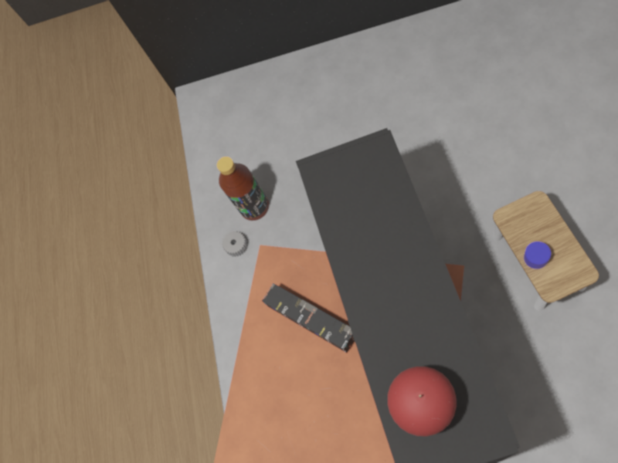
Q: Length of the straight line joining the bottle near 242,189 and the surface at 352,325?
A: About 39.6 cm.
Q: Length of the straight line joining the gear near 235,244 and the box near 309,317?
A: About 22.2 cm.
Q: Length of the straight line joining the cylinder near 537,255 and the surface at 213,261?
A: About 61.1 cm.
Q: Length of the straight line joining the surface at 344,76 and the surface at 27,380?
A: About 138.9 cm.
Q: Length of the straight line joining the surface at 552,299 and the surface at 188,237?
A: About 130.3 cm.
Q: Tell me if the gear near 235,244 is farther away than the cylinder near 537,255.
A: Yes.
